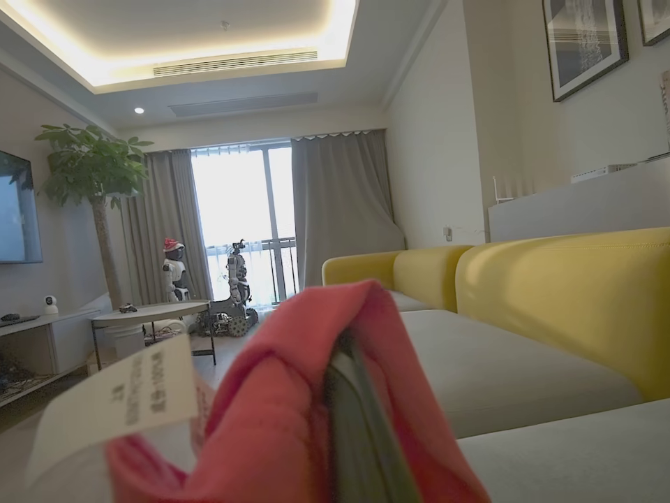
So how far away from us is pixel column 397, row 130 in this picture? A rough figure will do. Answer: I'd estimate 360 cm.
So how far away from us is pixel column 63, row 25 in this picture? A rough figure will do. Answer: I'd estimate 242 cm.
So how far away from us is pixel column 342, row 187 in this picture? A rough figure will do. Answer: I'd estimate 380 cm.
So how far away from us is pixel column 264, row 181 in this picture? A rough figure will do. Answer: I'd estimate 400 cm.
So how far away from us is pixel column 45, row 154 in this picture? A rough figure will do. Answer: I'd estimate 247 cm.
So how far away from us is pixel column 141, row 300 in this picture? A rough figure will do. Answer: I'd estimate 346 cm.
